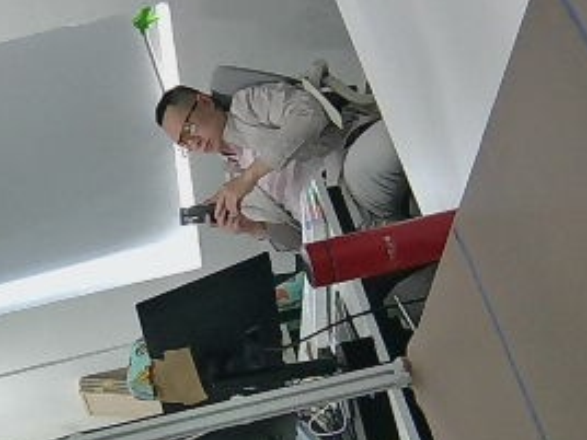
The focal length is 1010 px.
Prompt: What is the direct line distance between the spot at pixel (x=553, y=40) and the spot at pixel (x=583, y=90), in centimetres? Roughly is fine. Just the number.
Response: 5

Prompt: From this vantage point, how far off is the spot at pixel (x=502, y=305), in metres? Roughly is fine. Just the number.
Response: 1.08

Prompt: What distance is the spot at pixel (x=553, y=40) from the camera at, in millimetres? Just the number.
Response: 847

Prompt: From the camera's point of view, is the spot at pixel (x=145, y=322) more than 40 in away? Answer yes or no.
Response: Yes.

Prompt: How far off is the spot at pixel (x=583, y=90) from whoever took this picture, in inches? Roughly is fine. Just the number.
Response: 32

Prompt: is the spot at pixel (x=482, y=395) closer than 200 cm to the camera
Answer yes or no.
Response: Yes.

